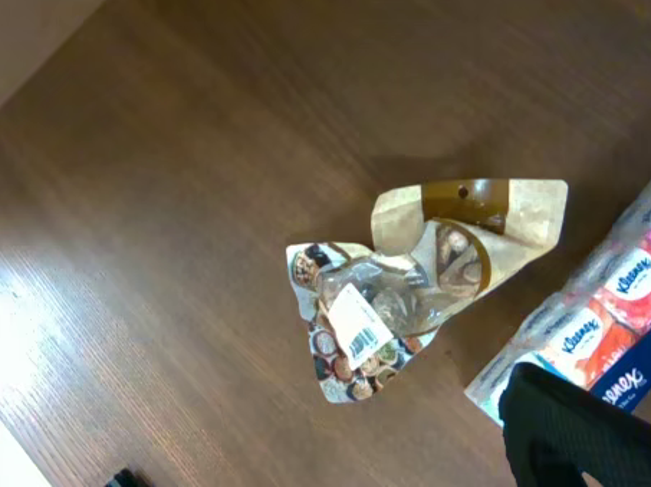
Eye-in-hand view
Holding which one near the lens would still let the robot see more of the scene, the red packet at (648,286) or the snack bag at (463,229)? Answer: The red packet
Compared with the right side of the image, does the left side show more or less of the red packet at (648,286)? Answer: Less
